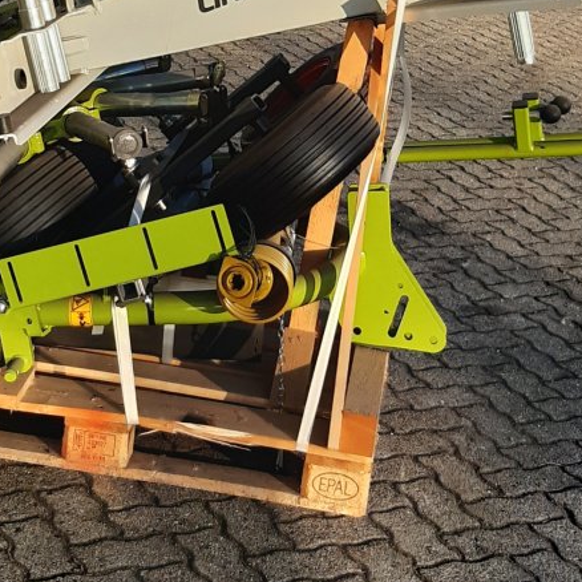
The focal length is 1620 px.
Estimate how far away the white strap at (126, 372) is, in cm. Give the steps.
Edges: (117, 298), (133, 428)
Real span ≈ 33.3 cm
Span in the image = √((133 - 117)² + (428 - 298)²) = 131 px
Distance from the camera = focal length × real span / span in the image = 1620 × 33.3 / 131 = 411.8 cm
